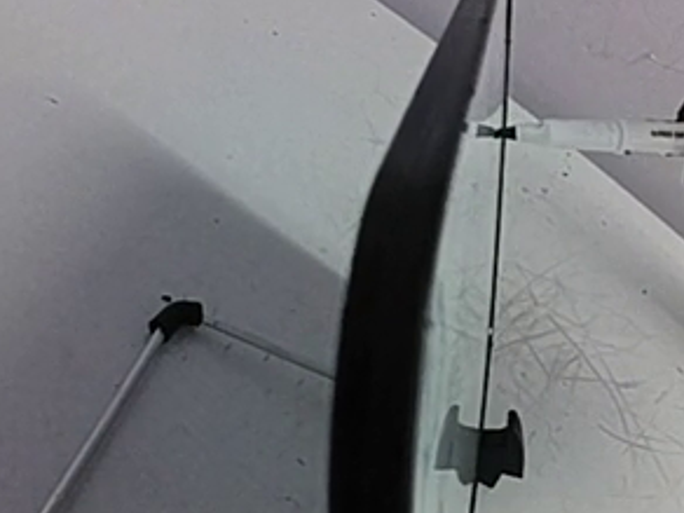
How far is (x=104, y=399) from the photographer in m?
0.29

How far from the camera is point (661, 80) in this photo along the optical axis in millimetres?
706

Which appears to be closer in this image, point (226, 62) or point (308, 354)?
point (308, 354)

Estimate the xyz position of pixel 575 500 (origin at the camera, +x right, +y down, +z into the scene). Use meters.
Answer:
(0.116, 0.120, 0.372)

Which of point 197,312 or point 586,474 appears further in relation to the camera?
point 586,474

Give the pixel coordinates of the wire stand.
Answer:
(83, 453)

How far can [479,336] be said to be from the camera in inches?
17.08

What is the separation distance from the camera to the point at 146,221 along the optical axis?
0.38 meters

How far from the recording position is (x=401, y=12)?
0.81 meters

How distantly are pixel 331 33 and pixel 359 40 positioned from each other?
27mm

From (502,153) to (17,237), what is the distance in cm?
41.8

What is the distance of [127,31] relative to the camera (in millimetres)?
506

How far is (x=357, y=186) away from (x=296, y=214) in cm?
6.7

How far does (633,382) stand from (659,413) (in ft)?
0.09

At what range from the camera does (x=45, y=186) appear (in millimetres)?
362

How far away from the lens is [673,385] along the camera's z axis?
50.1 centimetres

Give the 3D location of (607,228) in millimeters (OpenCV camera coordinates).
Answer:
(219, -25, 635)

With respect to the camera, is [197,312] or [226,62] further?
[226,62]
